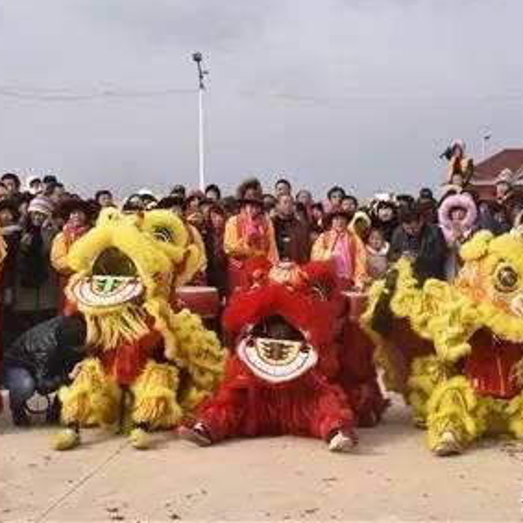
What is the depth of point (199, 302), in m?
8.094
